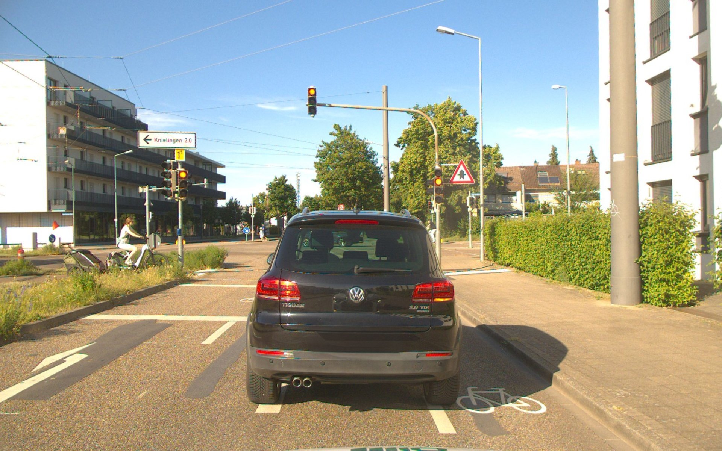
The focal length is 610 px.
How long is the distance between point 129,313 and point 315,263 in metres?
7.16

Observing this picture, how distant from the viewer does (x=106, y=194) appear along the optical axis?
67415 millimetres

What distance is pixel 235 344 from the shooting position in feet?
26.2

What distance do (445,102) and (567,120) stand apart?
21.2m

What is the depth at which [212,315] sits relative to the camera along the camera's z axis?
412 inches

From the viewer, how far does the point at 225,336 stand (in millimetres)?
8525

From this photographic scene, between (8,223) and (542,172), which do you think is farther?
(542,172)

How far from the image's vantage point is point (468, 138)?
174 feet

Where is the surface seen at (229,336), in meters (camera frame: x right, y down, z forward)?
(-1.93, 1.53, 8.52)

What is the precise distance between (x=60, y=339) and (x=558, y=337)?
21.5 feet

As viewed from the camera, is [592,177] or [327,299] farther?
[592,177]

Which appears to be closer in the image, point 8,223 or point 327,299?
point 327,299

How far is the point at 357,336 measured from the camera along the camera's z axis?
4.47 m

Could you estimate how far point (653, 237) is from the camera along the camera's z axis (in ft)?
34.8

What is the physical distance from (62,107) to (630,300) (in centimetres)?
5684

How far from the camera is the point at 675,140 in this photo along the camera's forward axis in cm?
1623

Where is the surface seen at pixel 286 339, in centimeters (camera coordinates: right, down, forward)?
(-61, 86, 463)

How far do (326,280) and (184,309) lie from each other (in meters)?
7.33

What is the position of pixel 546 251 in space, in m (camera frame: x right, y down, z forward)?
(4.78, 0.74, 16.11)

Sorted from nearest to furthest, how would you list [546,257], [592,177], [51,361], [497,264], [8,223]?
[51,361] → [546,257] → [497,264] → [8,223] → [592,177]

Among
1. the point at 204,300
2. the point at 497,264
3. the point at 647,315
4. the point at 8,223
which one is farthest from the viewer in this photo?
the point at 8,223

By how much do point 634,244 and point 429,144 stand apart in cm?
3944

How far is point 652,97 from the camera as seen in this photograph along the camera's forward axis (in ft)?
58.3
